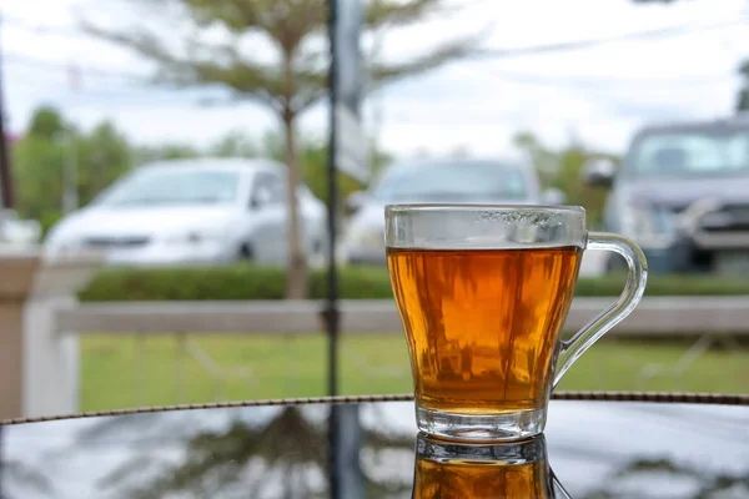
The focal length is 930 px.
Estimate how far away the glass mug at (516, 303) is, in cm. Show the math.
Opposite edges: (389, 275), (647, 275)
Real size ≈ 12.0 cm
Apparent size = 647 - 389 = 258 px
Depth = focal length · real size / apparent size = 930 · 12.0 / 258 = 43.3 cm
